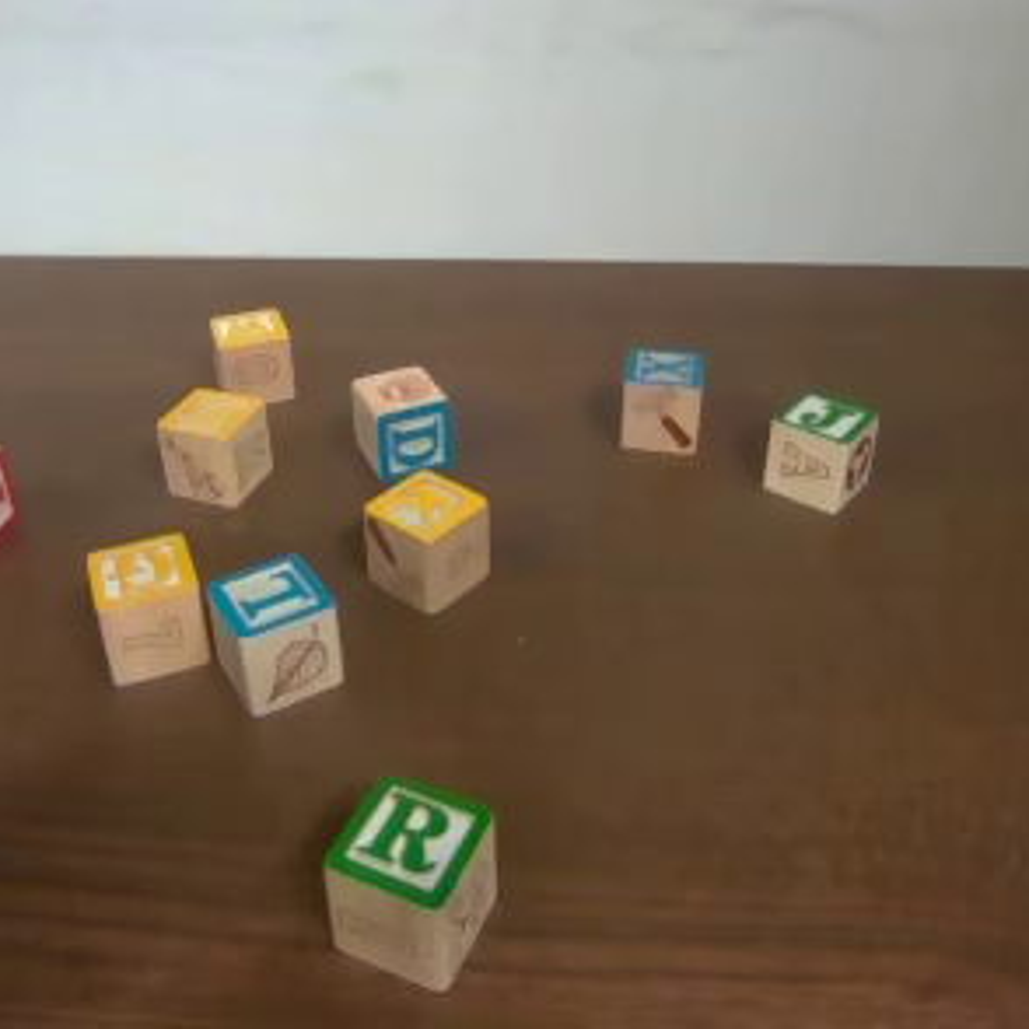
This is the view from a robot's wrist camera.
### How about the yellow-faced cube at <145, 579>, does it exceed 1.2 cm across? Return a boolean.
true

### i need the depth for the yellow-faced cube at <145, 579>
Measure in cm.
34.3 cm

